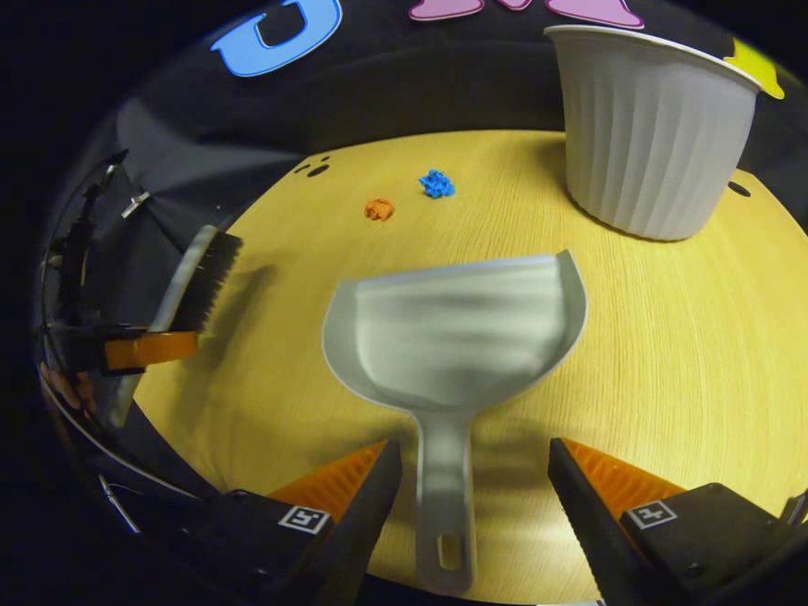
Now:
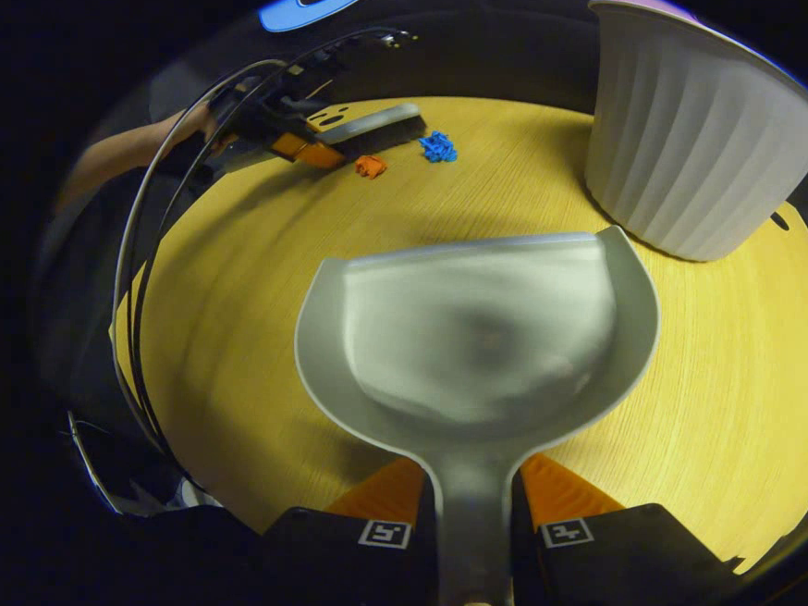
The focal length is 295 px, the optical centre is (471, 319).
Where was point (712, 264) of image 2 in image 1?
[690, 239]
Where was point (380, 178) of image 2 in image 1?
[391, 219]
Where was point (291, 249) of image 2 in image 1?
[328, 290]
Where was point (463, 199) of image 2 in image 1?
[473, 226]
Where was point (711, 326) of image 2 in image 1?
[705, 288]
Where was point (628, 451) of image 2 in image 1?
[670, 398]
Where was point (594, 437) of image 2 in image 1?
[640, 392]
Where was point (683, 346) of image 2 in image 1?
[687, 308]
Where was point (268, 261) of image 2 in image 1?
[306, 304]
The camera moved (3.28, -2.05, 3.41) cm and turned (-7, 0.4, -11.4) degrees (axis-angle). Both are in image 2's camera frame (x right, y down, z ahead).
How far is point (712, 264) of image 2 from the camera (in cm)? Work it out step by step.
In image 1: (690, 239)
Lens distortion: too large to triangulate
Depth ~ 20.0 cm
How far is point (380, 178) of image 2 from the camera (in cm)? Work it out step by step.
In image 1: (391, 219)
Lens distortion: too large to triangulate
Depth ~ 27.3 cm
